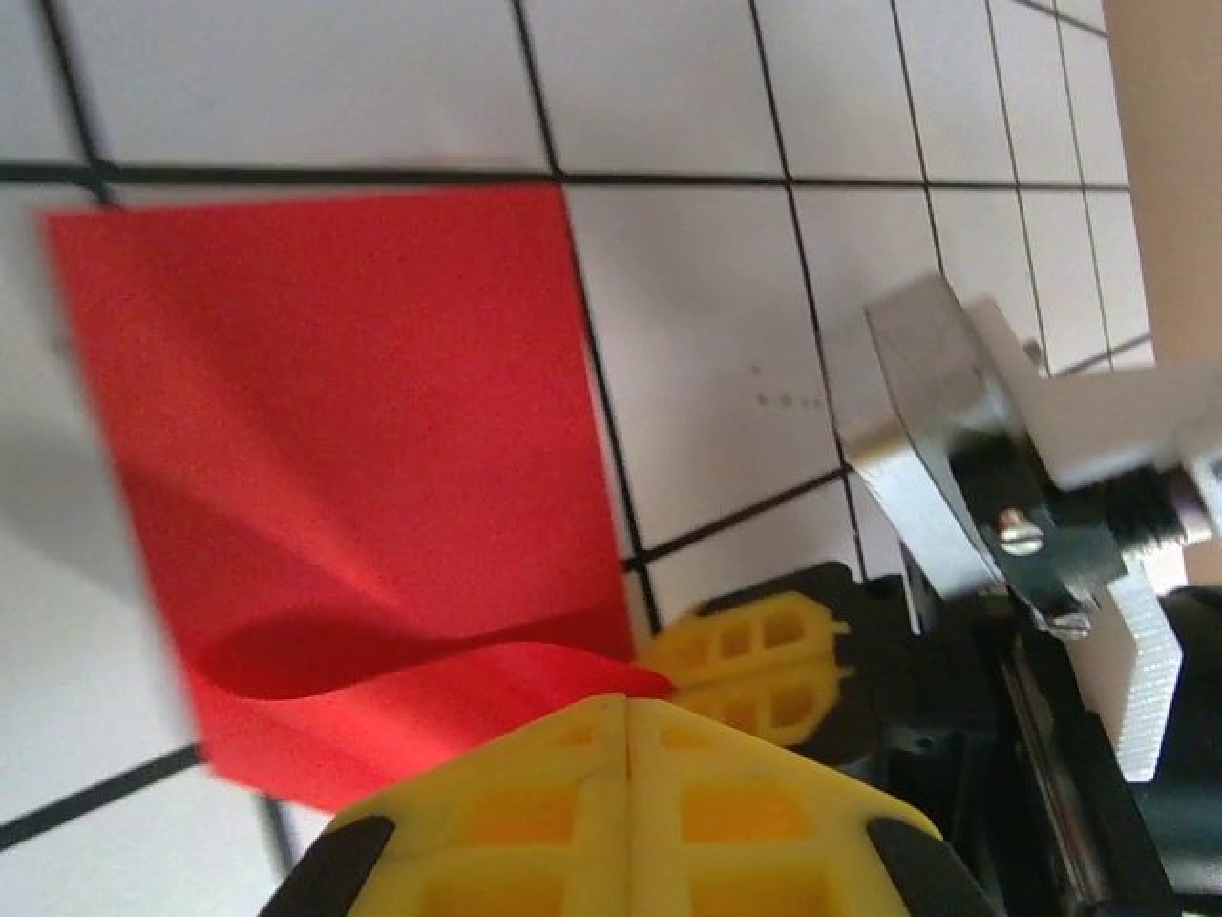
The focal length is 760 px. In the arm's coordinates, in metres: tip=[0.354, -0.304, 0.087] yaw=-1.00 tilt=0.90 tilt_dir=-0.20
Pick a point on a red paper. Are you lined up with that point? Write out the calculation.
Red paper: pixel (340, 392)
Spot straight below the gripper: (365, 671)
Error right in the picture ≈ -0.008 m
Error up in the picture ≈ 0.055 m
Picture right, in the arm's axes = (cos(yaw), sin(yaw)) = (cos(-1.00), sin(-1.00)) = (0.540, -0.841)
Picture up, in the arm's axes = (-sin(yaw), cos(yaw)) = (0.841, 0.540)
Move = error right × picture right + error up × picture up = -0.008 × (0.540, -0.841) + 0.055 × (0.841, 0.540) = (0.042, 0.036) m
Target = tip + move = (0.354, -0.304) + (0.042, 0.036) = (0.396, -0.268) m
Distance to move = √(0.042² + 0.036²) = 0.055 m
Lined up (within 0.02 m)? 0.055 ≥ 0.02, so no
